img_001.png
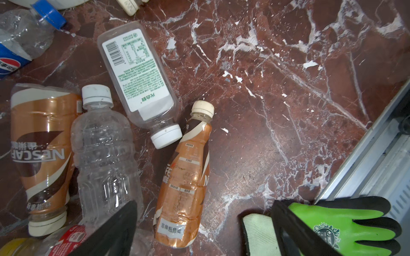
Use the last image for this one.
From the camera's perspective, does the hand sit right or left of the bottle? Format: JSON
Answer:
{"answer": "right"}
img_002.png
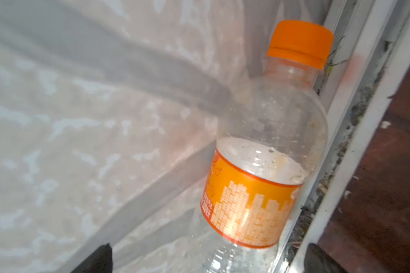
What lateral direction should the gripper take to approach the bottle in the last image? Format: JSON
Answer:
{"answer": "right"}
